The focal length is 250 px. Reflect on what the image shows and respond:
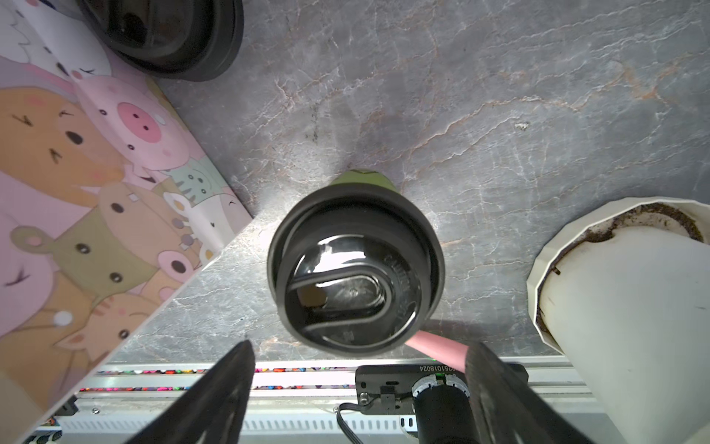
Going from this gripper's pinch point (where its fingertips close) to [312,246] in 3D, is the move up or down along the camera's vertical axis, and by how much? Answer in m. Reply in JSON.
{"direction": "up", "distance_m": 0.037}

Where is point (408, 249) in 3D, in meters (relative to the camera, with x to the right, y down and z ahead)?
(0.021, 0.014, 0.106)

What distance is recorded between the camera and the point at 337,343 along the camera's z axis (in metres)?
0.123

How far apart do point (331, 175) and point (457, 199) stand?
113 mm

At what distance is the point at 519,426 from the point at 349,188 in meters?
0.089

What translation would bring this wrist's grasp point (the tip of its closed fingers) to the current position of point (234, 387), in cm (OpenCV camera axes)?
(-4.4, 0.9, -0.4)

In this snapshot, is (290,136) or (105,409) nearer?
(290,136)

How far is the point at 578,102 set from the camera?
0.190m

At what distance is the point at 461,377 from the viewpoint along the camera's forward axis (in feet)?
0.943

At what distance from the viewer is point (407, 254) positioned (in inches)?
4.16

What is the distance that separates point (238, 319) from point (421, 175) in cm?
24.8

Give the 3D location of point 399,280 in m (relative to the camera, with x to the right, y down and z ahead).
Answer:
(0.018, 0.027, 0.110)

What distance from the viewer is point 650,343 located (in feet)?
0.494

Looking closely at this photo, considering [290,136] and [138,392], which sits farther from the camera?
[138,392]

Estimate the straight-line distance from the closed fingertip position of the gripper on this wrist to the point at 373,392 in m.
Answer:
0.248

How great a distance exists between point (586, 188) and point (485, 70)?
0.130 m

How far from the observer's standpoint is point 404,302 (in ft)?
0.374

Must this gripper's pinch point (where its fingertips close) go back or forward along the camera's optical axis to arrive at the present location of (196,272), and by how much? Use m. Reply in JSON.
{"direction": "forward", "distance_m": 0.067}

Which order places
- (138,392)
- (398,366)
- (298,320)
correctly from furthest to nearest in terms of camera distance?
(138,392) → (398,366) → (298,320)

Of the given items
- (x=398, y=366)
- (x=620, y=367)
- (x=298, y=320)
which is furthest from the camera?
(x=398, y=366)

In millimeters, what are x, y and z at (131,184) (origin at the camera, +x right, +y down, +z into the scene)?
(-139, -16, 152)

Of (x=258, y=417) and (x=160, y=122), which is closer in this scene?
(x=160, y=122)

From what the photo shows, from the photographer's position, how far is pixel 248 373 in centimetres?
9.7

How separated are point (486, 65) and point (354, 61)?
9.7cm

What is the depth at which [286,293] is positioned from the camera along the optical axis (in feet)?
0.361

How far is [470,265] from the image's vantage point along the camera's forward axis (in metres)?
0.244

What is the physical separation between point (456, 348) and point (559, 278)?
0.113 m
